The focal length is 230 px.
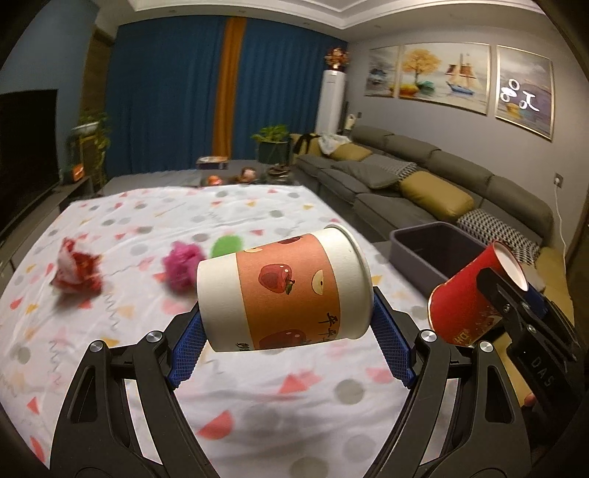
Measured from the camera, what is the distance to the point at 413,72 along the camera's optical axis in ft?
5.796

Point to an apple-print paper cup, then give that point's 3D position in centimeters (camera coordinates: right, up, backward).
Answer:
[284, 292], at (-0.3, -2.5, -9.3)

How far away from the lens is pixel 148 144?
2436 mm

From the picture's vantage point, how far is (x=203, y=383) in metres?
0.166

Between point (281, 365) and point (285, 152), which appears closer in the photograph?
point (281, 365)

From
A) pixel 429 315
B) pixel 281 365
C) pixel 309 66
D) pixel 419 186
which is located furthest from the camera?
pixel 309 66

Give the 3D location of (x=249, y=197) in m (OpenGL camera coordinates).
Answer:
(-0.110, 0.095, -0.565)

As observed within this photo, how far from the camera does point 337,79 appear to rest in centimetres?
263.5

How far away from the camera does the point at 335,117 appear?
294.9 cm

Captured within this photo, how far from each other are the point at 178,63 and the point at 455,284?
340.9 centimetres

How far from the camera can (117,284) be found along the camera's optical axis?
0.801 ft

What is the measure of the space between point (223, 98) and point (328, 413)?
3.283 metres

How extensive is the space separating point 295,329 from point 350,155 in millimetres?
2491

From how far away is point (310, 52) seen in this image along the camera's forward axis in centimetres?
256.2

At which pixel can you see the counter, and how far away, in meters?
[147, 221], 0.402 meters

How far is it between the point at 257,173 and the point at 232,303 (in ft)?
4.486

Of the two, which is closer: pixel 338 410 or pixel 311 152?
pixel 338 410

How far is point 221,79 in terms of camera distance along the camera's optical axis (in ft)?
7.886

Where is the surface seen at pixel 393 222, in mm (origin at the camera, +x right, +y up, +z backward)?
(635, 78, -1309)
